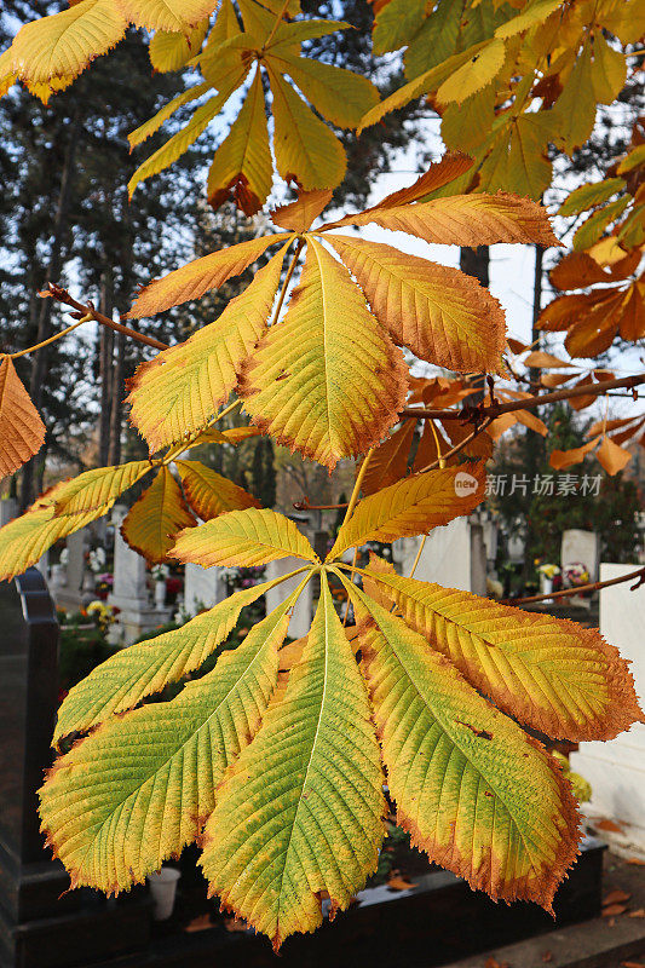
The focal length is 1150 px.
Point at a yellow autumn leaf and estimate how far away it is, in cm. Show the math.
Position in the image: (301, 796)
Opposite edges: (276, 949), (323, 582)
Size in the image = √((323 - 276)² + (949 - 582)²) = 370 px
Physical size ≈ 18.0 cm
Depth = focal length × physical size / size in the image = 1150 × 18.0 / 370 = 55.9 cm
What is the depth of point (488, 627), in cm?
63.3
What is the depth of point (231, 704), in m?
0.612
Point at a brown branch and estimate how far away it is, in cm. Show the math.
Position in the image: (99, 316)
Opposite edges: (45, 289), (166, 349)
Size in the image = √((166 - 45)² + (349 - 289)²) = 135 px
Physical size ≈ 9.2 cm
Depth = focal length × physical size / size in the image = 1150 × 9.2 / 135 = 78.4 cm
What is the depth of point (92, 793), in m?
0.593
